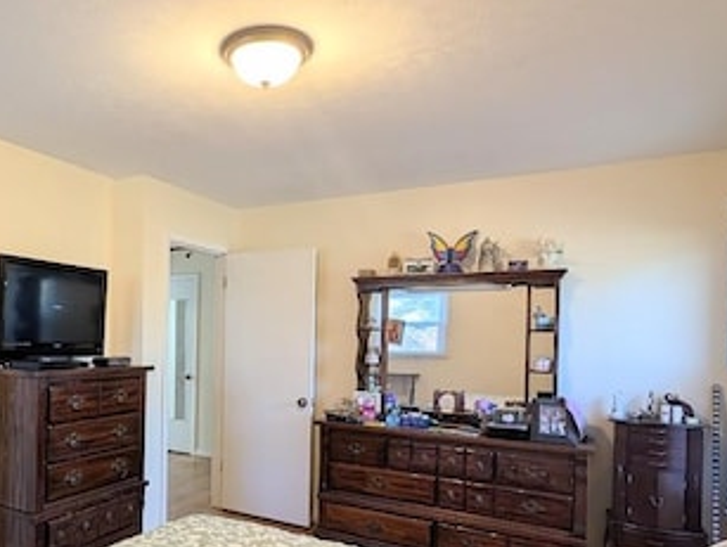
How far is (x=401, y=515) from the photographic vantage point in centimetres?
352

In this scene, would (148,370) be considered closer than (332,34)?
No

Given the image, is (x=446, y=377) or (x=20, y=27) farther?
(x=446, y=377)

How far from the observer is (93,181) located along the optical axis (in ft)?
11.4

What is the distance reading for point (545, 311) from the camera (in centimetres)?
390

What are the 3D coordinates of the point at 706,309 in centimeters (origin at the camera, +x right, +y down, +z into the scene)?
(174, 24, 376)

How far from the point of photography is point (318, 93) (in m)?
2.59

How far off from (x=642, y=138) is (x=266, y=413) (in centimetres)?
272

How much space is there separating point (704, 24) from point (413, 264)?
6.78 feet

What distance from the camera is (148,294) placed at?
3.48 m

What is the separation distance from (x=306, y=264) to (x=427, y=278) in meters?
0.84

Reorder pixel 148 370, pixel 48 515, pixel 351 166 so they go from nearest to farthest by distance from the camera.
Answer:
pixel 48 515 < pixel 148 370 < pixel 351 166

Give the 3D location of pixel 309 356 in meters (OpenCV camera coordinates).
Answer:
(-0.42, 0.61, 4.20)

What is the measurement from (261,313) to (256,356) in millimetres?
321

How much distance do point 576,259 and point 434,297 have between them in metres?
0.81

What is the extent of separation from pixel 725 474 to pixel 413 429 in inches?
59.4

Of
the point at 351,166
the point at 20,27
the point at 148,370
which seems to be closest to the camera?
the point at 20,27

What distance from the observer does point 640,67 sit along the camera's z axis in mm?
2581

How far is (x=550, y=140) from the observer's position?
11.2 feet

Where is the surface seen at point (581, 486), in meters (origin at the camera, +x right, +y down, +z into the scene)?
(1.07, 1.13, 3.34)

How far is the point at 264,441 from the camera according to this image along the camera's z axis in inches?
166

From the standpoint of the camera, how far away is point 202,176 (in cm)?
366
